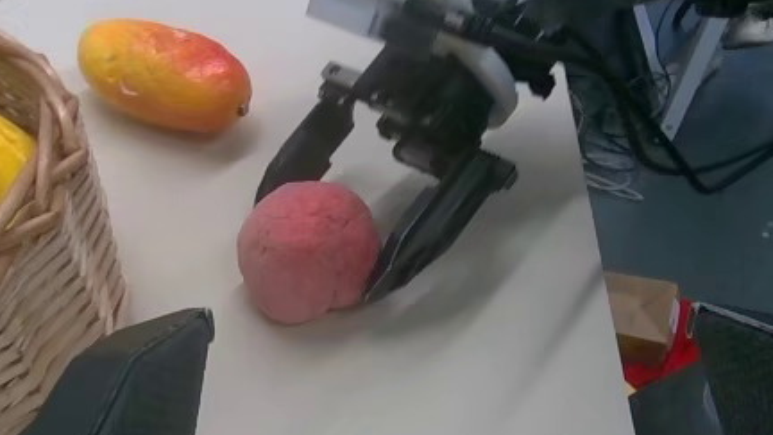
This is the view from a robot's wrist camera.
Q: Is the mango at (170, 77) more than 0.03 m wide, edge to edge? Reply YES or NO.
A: YES
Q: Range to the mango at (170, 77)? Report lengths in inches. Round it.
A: I'd estimate 14 in.
